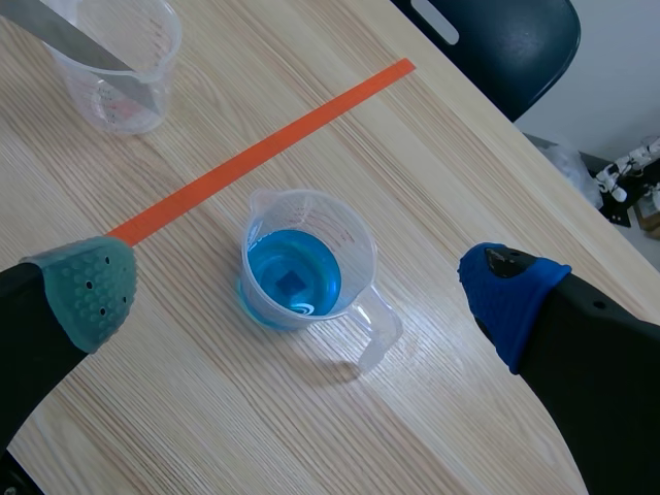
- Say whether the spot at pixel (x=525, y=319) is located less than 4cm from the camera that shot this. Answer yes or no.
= No
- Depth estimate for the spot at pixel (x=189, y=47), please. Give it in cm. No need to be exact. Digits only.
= 41
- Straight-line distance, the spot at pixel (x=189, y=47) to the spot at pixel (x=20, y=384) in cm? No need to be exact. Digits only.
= 41
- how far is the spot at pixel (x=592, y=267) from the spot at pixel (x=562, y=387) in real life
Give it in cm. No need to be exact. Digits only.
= 50
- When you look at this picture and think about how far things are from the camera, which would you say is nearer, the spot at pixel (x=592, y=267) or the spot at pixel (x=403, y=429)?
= spot at pixel (x=403, y=429)
